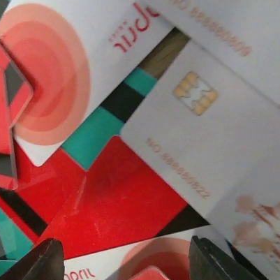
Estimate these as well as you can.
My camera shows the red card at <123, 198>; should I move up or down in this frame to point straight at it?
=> up
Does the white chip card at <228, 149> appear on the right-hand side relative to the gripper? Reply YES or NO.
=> YES
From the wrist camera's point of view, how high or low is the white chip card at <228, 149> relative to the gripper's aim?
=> 1.6 inches up
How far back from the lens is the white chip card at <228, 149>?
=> 3.1 inches
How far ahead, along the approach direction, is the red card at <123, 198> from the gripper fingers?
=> 0.5 inches
